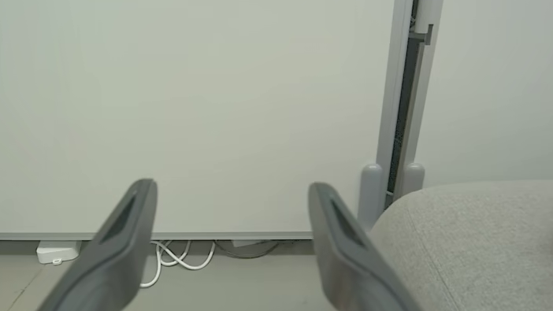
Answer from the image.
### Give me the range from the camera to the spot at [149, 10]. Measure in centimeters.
~65.1 centimeters

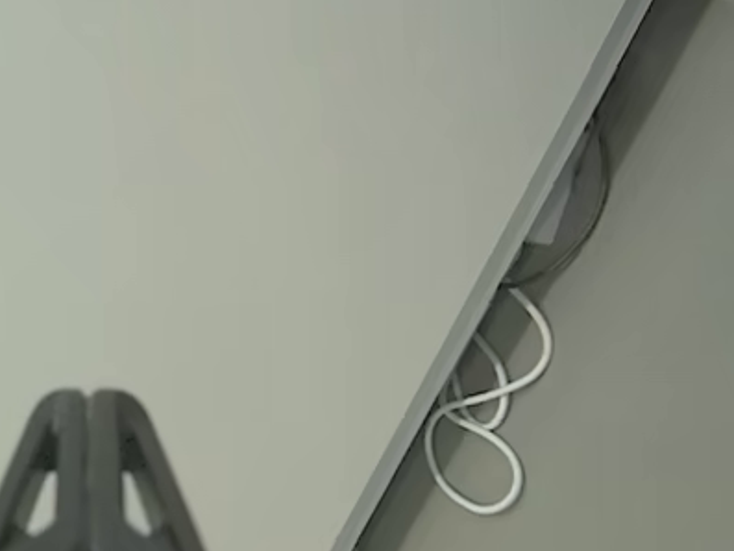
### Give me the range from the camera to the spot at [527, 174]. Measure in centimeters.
~81.7 centimeters

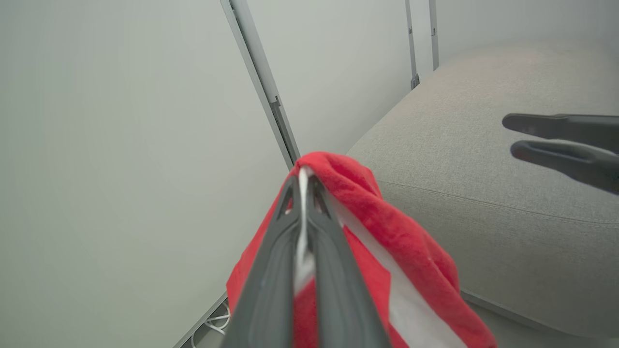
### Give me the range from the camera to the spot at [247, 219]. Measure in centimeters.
~73.0 centimeters

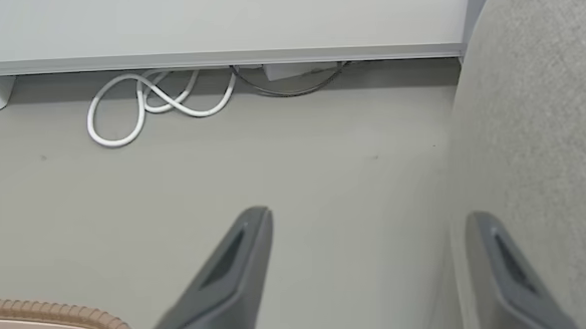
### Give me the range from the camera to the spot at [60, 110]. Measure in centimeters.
~75.7 centimeters

